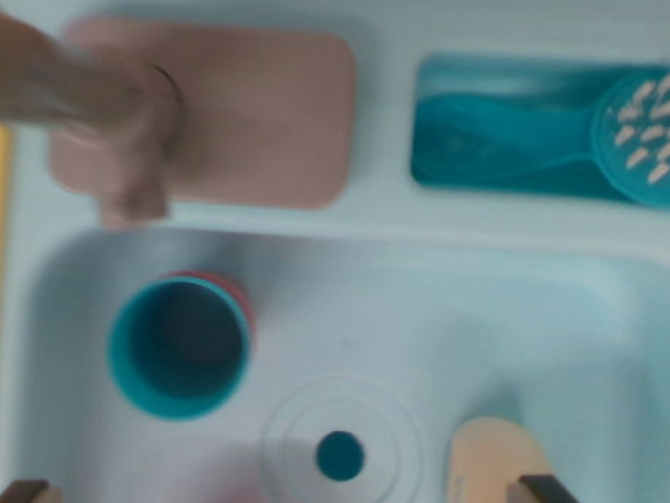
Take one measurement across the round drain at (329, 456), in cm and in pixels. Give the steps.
Physical size ≈ 5.7 cm
Edge pixels: (261, 456), (421, 456)
Apparent size = 421 − 261 = 160 px
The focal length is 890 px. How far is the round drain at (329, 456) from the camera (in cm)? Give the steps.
Distance = focal length × physical size / apparent size = 890 × 5.7 / 160 = 31.7 cm
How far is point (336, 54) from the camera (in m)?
0.241
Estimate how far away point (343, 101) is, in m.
0.242
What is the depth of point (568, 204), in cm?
25.6
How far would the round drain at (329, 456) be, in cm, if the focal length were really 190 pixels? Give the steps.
Distance = focal length × physical size / apparent size = 190 × 5.7 / 160 = 6.8 cm
